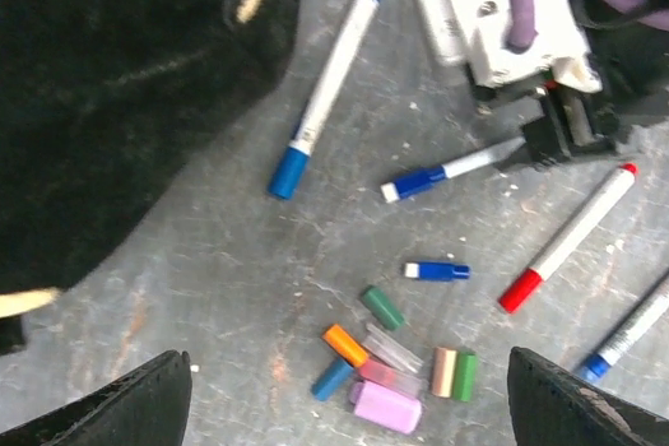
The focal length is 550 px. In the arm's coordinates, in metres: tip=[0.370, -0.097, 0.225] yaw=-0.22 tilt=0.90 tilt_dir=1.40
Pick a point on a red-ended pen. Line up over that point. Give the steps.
Red-ended pen: pixel (617, 182)
Spot straight below the gripper: (369, 324)
Error right in the image ~ 0.159 m
Error up in the image ~ 0.089 m
Image right, in the arm's axes = (cos(yaw), sin(yaw)) = (cos(-0.22), sin(-0.22)) = (0.976, -0.218)
Image up, in the arm's axes = (-sin(yaw), cos(yaw)) = (0.218, 0.976)
Move = error right * image right + error up * image up = 0.159 * (0.976, -0.218) + 0.089 * (0.218, 0.976) = (0.175, 0.052) m
Target = tip + move = (0.370, -0.097) + (0.175, 0.052) = (0.545, -0.045) m
Distance to move = sqrt(0.175**2 + 0.052**2) = 0.183 m
Lined up before the move (within 0.02 m)? 0.183 >= 0.02, so no
